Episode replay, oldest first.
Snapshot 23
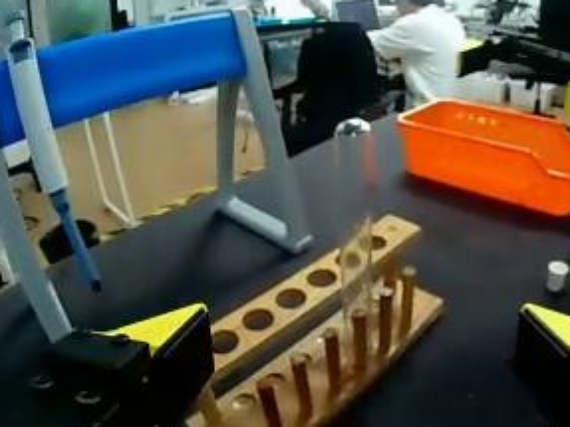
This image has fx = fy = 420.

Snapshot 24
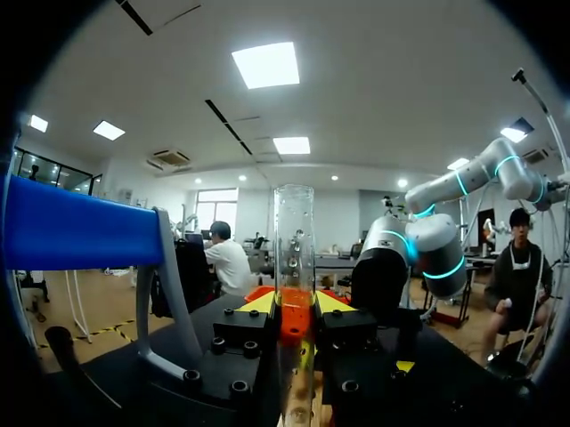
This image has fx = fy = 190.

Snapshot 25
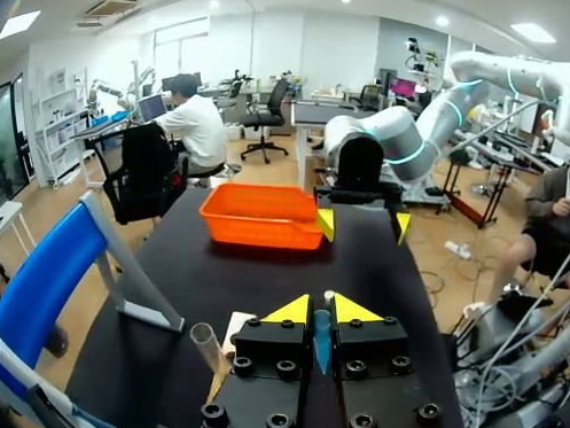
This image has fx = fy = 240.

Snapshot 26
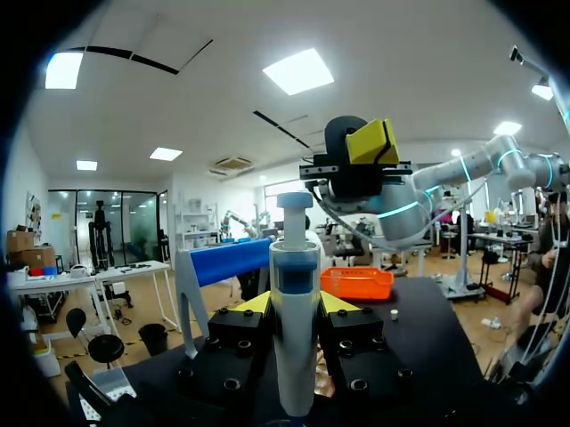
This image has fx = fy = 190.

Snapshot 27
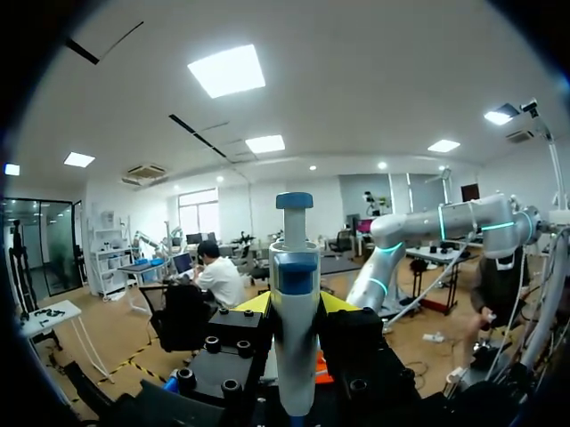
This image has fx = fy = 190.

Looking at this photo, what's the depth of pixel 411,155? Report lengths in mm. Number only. 3641
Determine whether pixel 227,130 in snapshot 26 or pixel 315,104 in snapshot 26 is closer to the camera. pixel 315,104 in snapshot 26
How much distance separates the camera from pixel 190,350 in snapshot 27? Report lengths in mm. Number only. 948
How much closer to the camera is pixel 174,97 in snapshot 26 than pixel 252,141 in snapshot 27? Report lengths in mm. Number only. 1229
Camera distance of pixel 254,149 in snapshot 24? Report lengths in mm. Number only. 3317
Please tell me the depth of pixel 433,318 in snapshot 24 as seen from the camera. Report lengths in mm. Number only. 1673
